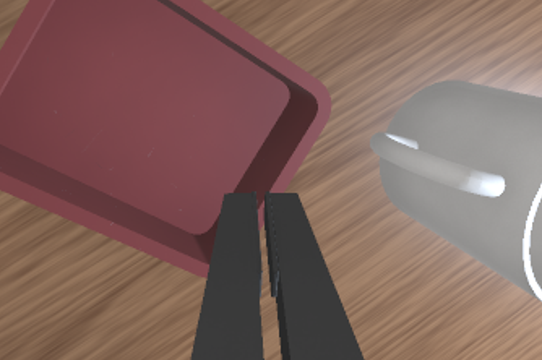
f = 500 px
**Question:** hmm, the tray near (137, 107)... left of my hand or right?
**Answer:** left

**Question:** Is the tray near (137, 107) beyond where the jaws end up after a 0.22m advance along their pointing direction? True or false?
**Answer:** False

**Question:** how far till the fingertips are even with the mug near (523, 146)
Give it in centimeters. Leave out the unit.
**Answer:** 6.2

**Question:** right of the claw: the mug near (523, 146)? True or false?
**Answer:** True

